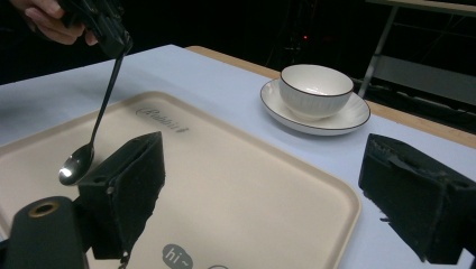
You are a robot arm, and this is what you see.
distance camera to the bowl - 41.0 centimetres.
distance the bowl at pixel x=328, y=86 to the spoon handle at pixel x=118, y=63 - 31.8 centimetres.
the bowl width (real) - 10.0 centimetres.
